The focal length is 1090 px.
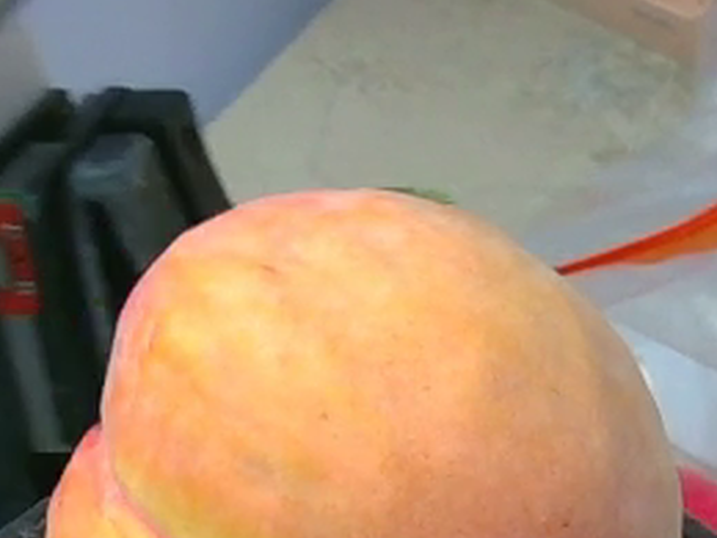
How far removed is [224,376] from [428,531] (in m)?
0.023

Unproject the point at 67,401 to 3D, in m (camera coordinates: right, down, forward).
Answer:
(-0.051, 0.023, 0.189)

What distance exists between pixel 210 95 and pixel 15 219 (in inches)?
23.79

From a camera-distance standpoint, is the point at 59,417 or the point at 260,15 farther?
the point at 260,15

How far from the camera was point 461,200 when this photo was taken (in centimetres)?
57.6

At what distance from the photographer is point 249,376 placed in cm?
9.8

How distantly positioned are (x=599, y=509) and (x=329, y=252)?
36mm

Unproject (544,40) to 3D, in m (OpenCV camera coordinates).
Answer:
(0.102, -0.123, 0.610)

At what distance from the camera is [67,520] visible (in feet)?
0.362

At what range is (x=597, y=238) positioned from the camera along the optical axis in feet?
1.690

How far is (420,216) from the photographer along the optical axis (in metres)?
0.114

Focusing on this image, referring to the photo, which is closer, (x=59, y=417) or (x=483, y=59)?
(x=59, y=417)

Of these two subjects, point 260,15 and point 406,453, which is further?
point 260,15

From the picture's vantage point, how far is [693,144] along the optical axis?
20.31 inches

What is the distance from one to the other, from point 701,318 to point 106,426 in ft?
1.284

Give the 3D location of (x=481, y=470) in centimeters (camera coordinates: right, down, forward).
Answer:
(1.1, 1.8, 9.5)

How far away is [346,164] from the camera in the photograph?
64.2cm

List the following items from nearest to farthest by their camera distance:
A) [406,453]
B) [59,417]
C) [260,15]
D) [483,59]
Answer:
[406,453], [59,417], [483,59], [260,15]

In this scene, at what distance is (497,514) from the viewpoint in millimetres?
94

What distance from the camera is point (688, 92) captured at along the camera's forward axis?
536mm

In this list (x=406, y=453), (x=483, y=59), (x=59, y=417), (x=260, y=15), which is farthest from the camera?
(x=260, y=15)

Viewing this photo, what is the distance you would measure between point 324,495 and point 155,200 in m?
0.108

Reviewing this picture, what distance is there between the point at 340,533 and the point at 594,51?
0.525 m
